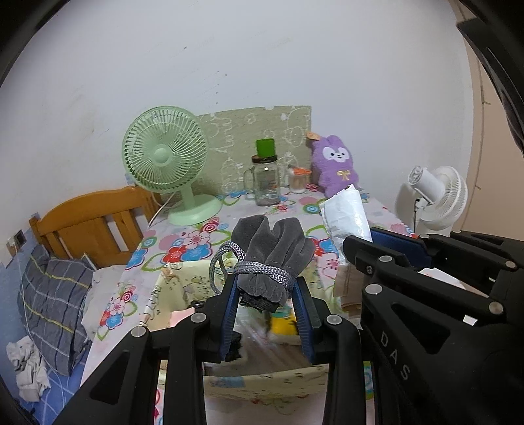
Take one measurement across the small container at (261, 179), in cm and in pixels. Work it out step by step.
True size ≈ 18.6 cm
Edge pixels: (257, 140), (264, 206)
Size in the image = sqrt((264 - 257)^2 + (206 - 140)^2) = 66 px
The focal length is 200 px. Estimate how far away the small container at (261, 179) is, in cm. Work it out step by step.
Depth = focal length * true size / size in the image = 200 * 18.6 / 66 = 56.4 cm
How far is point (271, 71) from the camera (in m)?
0.487
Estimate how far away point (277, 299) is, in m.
0.105
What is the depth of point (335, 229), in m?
0.138
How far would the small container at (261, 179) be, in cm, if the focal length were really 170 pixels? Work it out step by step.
Depth = focal length * true size / size in the image = 170 * 18.6 / 66 = 47.9 cm
